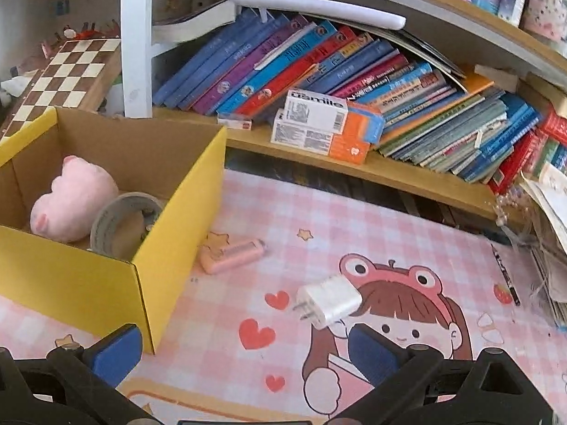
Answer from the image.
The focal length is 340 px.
In the photo, is the pink plush toy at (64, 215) right or left of the charger? left
Left or right: which way does the charger travel to reach the chessboard at (77, 78) in this shot? left
Is the charger narrow enough to fit between gripper fingers that open to 100mm? Yes.
